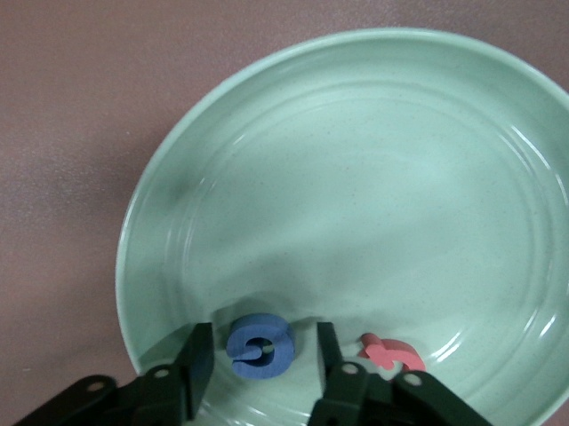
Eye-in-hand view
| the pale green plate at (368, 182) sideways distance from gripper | right 4.5 cm |
